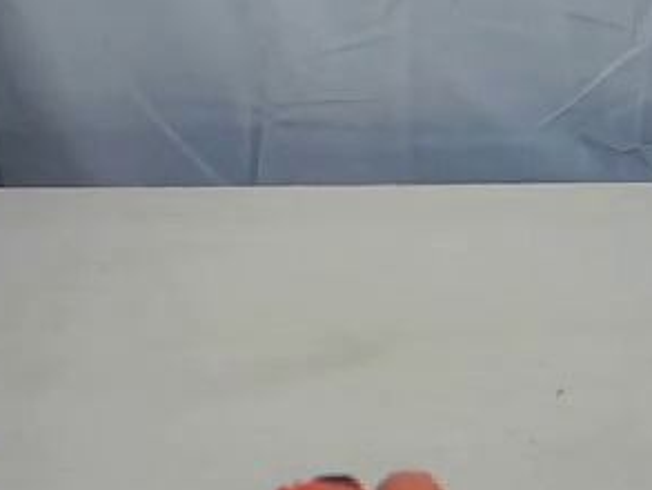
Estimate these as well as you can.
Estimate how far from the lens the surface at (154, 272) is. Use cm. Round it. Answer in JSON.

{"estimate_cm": 61}

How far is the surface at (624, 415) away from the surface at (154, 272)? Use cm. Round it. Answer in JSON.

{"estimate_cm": 27}

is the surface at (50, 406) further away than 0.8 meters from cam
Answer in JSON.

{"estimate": false}

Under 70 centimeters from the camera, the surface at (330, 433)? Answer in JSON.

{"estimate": true}

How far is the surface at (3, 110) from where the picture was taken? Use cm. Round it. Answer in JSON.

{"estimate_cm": 76}

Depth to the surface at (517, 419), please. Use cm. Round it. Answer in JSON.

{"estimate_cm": 47}

